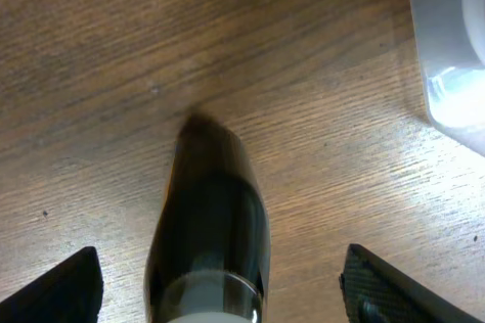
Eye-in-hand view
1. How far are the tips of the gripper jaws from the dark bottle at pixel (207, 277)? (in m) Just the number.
0.024
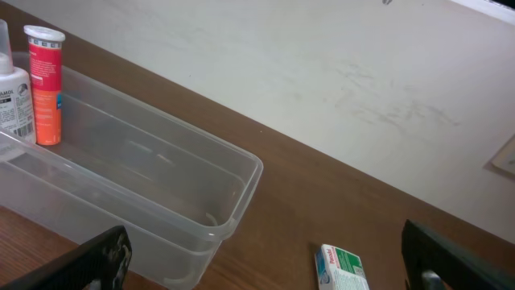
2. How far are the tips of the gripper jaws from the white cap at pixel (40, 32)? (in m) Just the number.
0.322
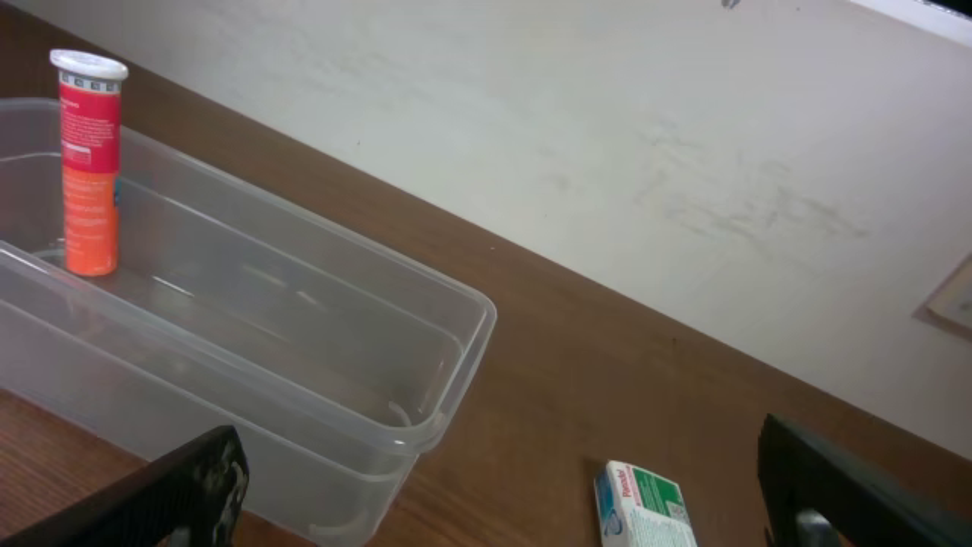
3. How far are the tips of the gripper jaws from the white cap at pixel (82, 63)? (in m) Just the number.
0.319
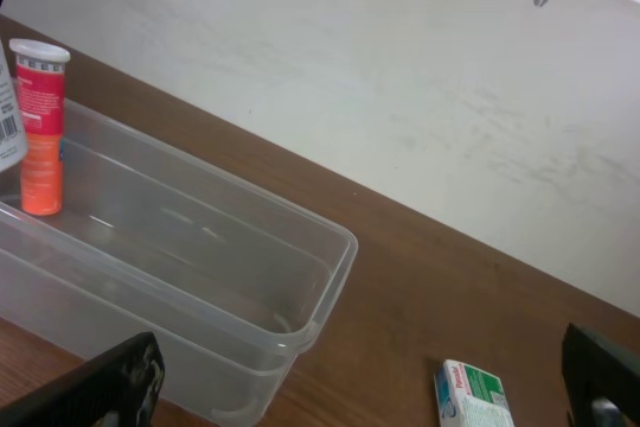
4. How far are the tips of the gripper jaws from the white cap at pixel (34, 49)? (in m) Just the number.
0.319
